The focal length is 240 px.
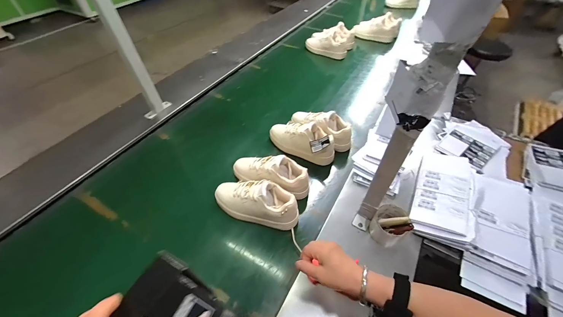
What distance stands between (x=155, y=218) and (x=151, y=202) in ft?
0.205

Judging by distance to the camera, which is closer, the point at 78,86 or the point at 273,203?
the point at 273,203

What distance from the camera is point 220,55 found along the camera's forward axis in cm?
130.7

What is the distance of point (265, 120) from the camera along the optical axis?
98.5cm

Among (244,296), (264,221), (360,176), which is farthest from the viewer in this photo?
(360,176)

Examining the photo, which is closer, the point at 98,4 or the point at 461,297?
the point at 461,297

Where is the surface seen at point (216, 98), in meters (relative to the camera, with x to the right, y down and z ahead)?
(-0.298, -0.274, 1.101)

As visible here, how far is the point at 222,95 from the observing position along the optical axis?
1120mm

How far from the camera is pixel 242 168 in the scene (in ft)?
2.478

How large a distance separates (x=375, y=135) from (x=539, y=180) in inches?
18.06

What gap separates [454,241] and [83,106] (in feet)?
9.324

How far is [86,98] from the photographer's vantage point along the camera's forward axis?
2197mm

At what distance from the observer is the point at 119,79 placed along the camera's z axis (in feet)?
7.133

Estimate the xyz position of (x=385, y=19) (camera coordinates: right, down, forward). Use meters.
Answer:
(0.598, -0.802, 1.380)

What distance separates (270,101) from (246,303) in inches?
31.25

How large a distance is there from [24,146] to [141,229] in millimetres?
2186

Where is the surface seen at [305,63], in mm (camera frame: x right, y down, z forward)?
(129, -511, 1295)

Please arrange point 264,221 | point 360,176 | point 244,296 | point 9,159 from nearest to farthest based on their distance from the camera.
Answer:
point 244,296 → point 264,221 → point 360,176 → point 9,159

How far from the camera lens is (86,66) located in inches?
85.29

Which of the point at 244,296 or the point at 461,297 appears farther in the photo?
the point at 244,296

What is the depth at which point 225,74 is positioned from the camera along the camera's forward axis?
121.7 centimetres

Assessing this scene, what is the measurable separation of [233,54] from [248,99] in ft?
1.307

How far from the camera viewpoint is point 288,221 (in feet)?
2.071
